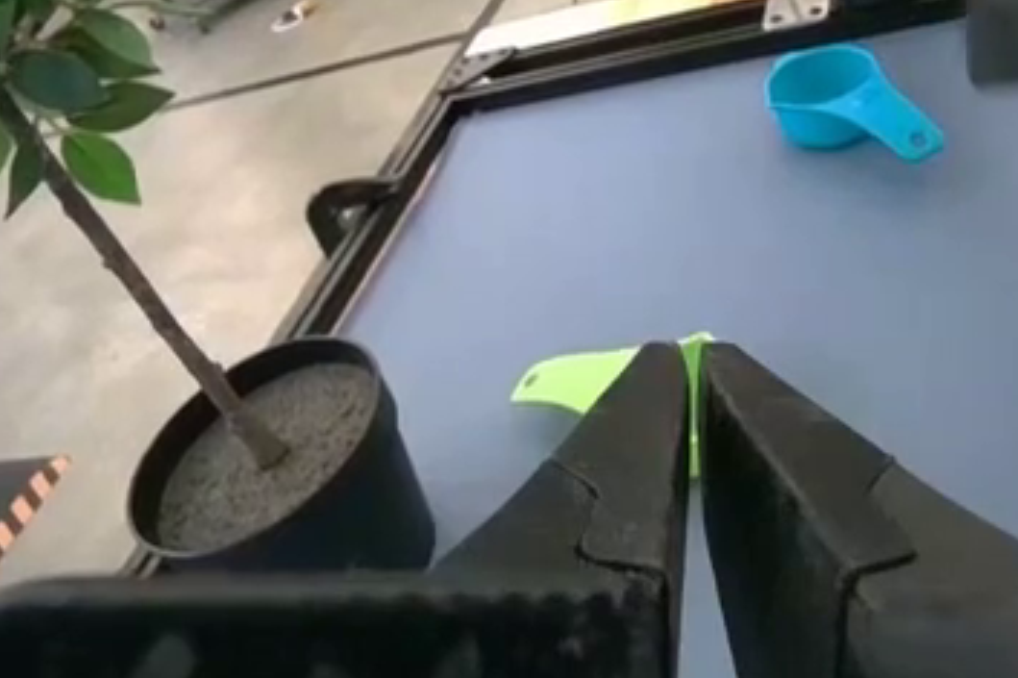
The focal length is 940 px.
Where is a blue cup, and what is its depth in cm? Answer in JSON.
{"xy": [837, 105], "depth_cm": 58.0}
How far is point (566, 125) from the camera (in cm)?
78.5
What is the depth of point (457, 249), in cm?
68.8
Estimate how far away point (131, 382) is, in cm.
274.0
